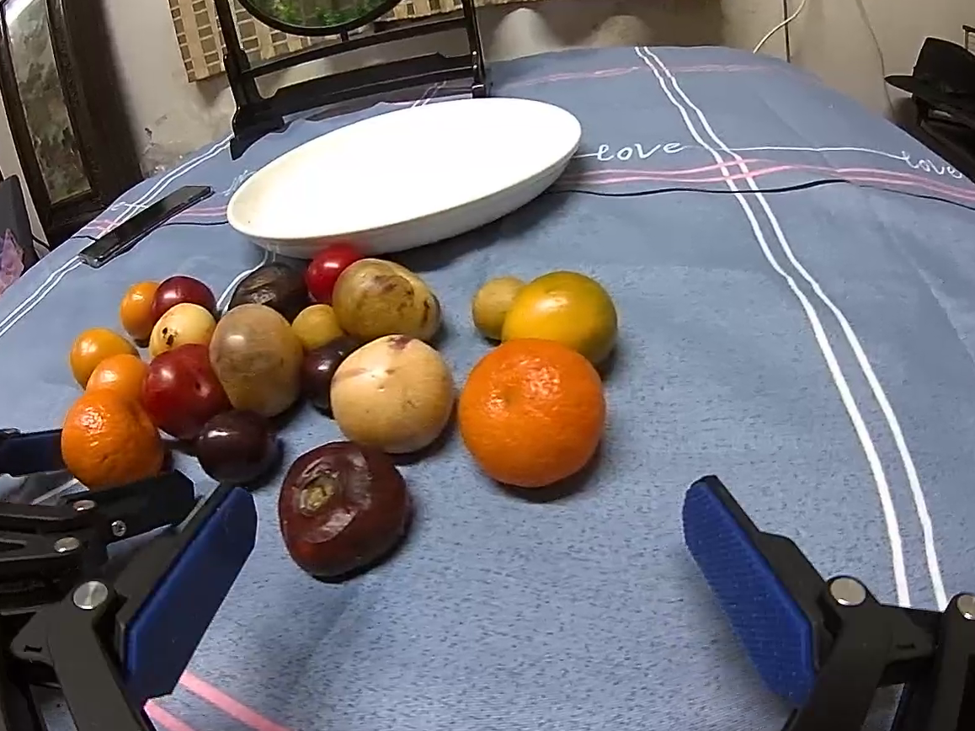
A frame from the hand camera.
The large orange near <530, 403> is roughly 4 cm across.
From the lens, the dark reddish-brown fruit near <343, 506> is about 13 cm away.
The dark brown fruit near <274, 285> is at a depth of 25 cm.
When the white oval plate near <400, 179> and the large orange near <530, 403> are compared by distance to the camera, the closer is the large orange.
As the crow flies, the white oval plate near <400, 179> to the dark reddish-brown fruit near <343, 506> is 29 cm.
